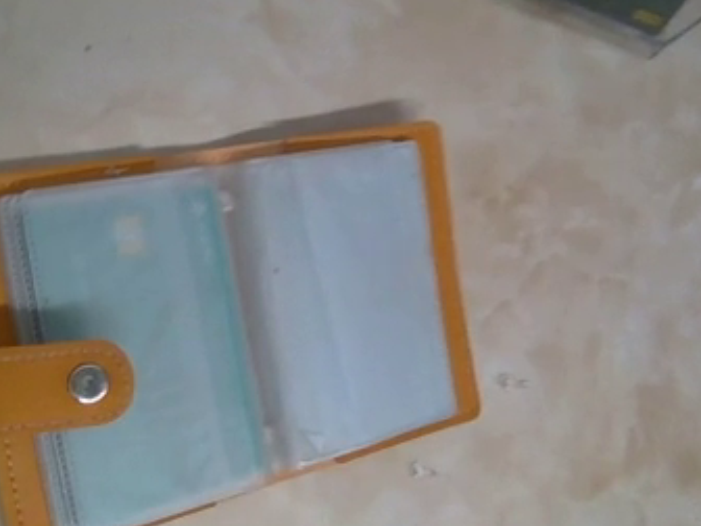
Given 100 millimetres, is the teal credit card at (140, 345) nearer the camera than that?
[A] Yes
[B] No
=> [B]
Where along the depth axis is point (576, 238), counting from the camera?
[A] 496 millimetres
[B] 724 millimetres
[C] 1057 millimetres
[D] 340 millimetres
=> [D]
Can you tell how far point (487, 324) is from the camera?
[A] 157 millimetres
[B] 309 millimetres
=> [B]
